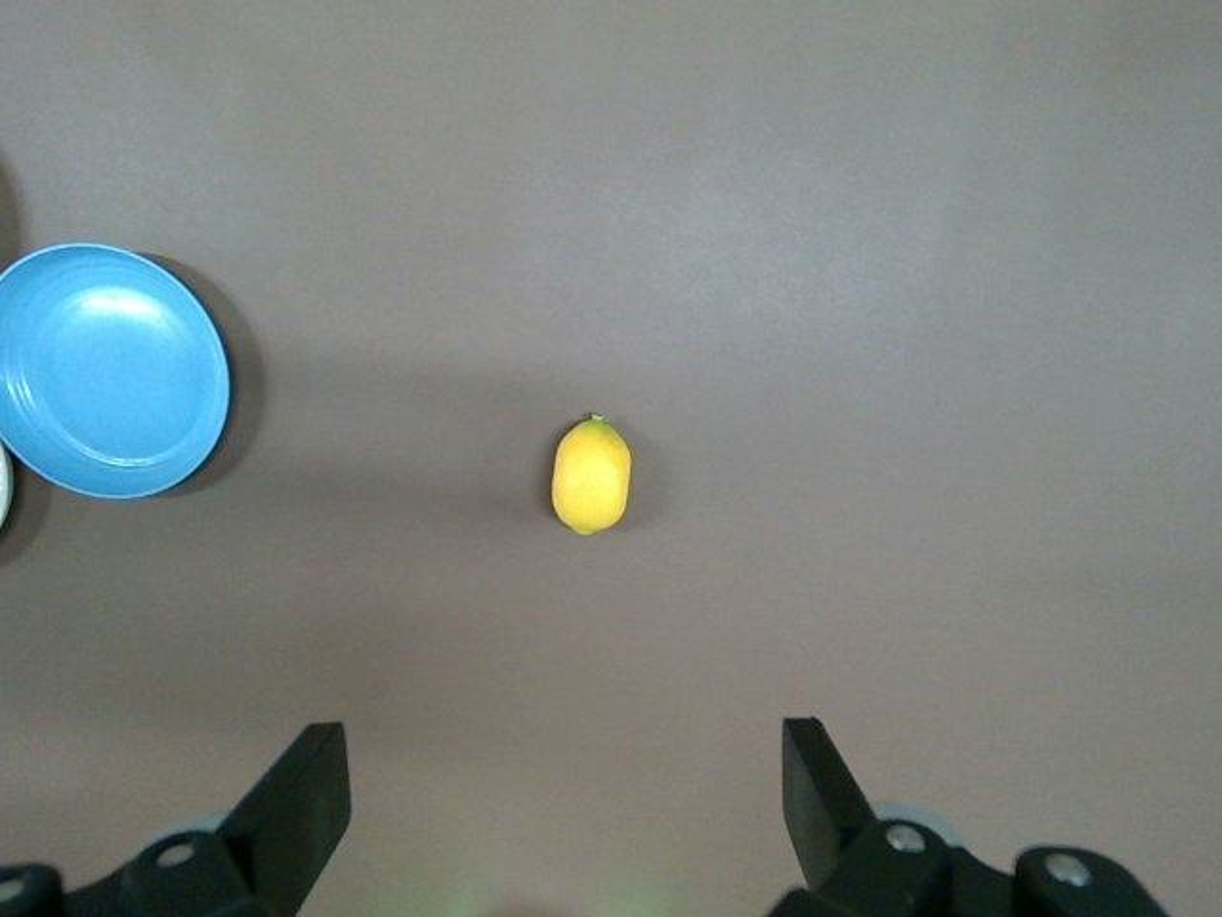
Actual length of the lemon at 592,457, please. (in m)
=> 0.089 metres.
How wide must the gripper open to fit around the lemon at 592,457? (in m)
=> 0.056 metres.
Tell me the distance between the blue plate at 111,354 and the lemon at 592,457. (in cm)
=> 38.9 centimetres.
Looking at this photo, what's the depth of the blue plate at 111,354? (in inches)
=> 22.7 inches.
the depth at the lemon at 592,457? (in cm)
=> 54.9 centimetres.
